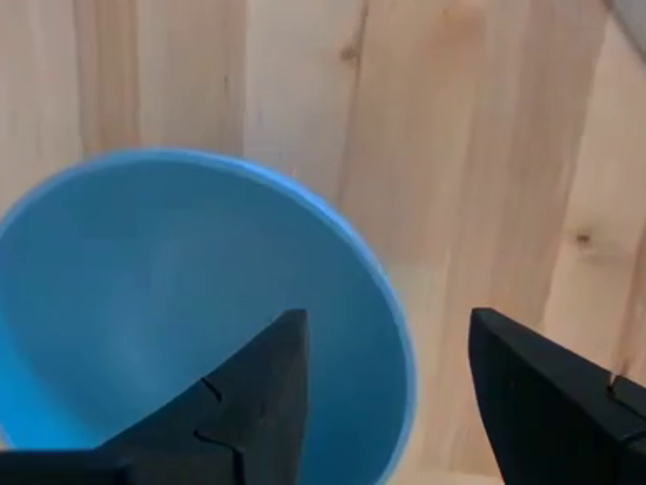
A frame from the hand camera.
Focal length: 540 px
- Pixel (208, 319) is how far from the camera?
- About 231 millimetres
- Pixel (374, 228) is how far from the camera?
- About 227 millimetres
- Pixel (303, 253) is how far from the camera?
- About 210 millimetres
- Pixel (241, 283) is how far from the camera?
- About 223 millimetres
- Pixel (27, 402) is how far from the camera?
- About 201 millimetres
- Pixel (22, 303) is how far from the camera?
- About 191 millimetres
